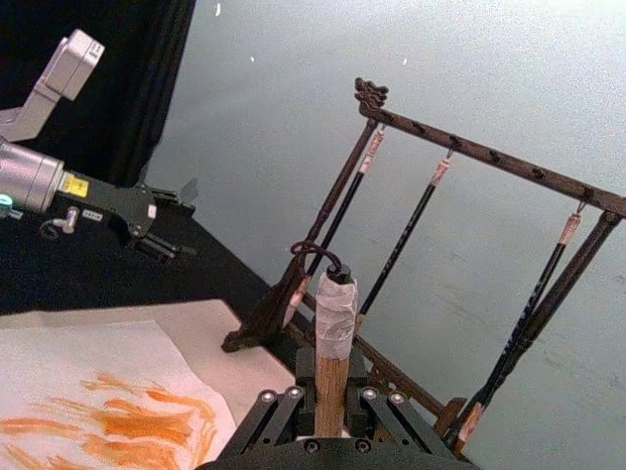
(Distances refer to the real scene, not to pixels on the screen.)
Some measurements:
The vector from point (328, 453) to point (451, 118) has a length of 54.6 centimetres.
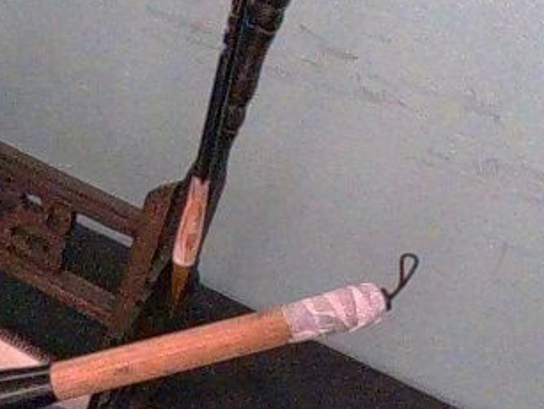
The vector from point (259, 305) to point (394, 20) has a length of 20.9 centimetres.
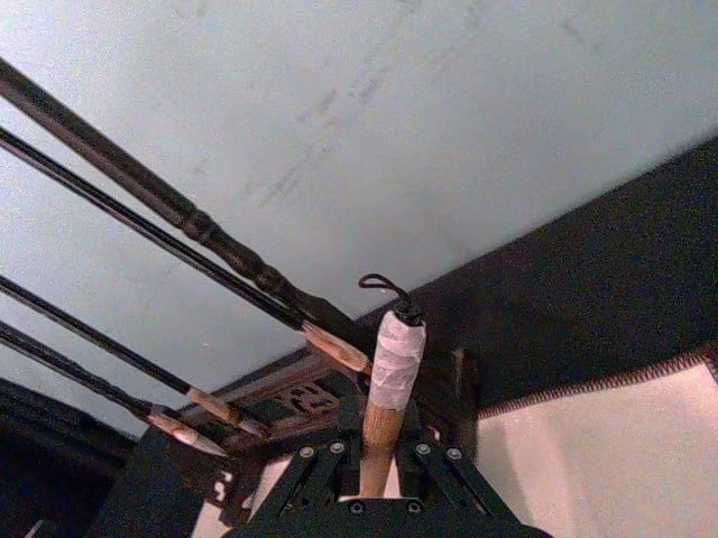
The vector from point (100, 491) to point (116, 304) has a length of 60.4 centimetres.
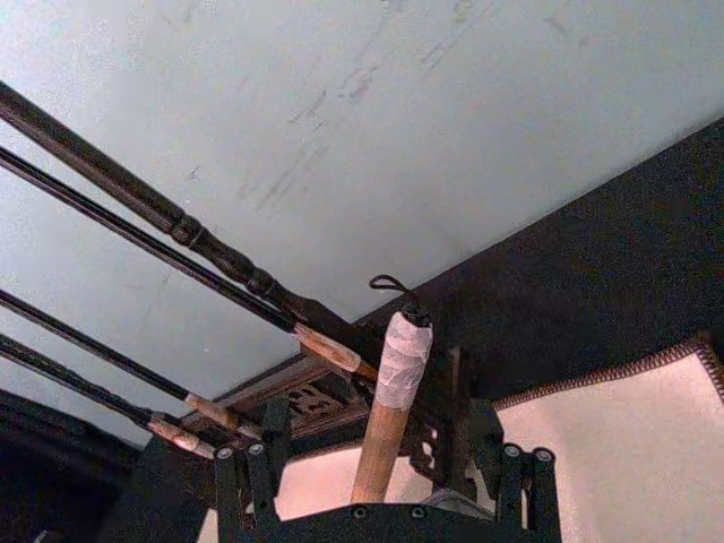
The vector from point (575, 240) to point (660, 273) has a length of 6.9 centimetres.
